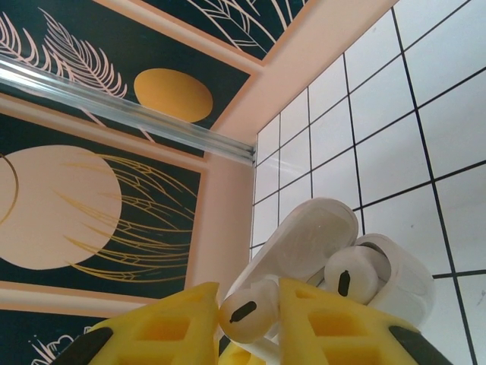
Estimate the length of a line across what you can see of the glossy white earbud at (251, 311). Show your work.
Real span ~ 1.4 cm
Edges: (241, 290), (263, 335)
Span in the image = sqrt((263 - 241)**2 + (335 - 290)**2) = 50 px
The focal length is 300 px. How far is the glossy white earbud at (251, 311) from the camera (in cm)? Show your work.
Depth = focal length * real span / span in the image = 300 * 1.4 / 50 = 8.4 cm
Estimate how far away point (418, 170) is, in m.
0.346
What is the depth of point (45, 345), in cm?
49.7
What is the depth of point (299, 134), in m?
0.601
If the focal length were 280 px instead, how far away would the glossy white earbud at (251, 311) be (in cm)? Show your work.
Depth = focal length * real span / span in the image = 280 * 1.4 / 50 = 7.8 cm
